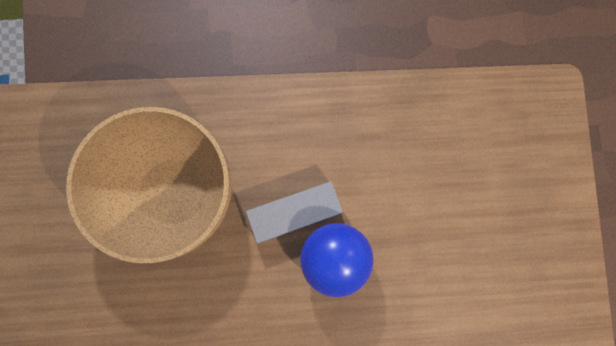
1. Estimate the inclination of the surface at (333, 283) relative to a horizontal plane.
35°.
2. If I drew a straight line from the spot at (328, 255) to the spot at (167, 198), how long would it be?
5.9 in.
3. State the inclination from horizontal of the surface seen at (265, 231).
0°.
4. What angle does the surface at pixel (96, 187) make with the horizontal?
67°.
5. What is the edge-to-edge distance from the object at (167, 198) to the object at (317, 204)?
0.6 in.
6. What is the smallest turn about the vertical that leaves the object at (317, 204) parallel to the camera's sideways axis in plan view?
19°.
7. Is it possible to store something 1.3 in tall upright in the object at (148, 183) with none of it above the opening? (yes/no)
Yes.
